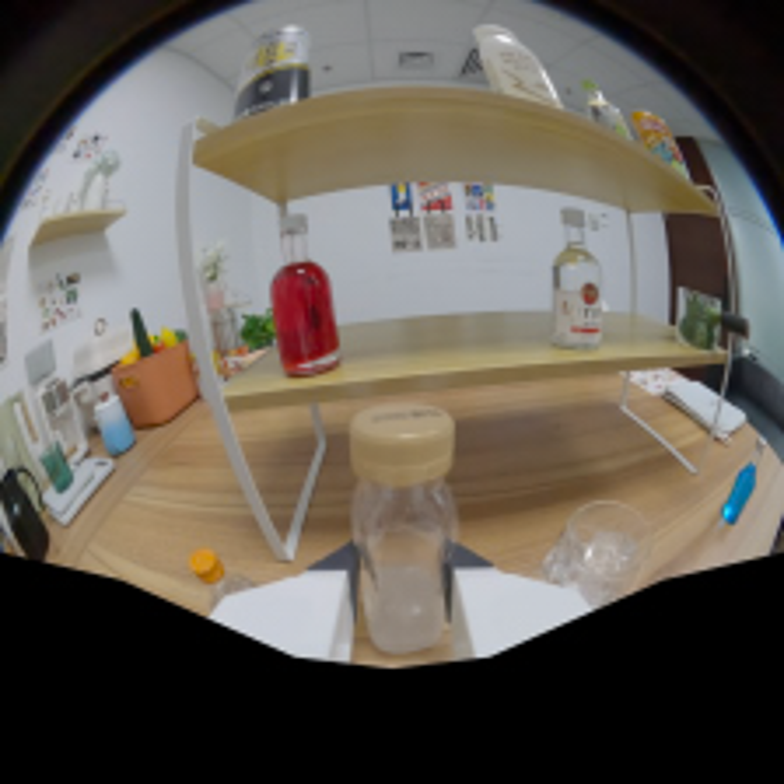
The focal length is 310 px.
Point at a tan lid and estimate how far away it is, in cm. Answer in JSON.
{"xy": [397, 446], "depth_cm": 8.5}
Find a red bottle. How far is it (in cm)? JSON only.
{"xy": [302, 313], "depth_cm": 16.5}
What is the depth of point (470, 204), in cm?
167.8
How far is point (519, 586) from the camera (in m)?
0.073
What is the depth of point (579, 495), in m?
0.259
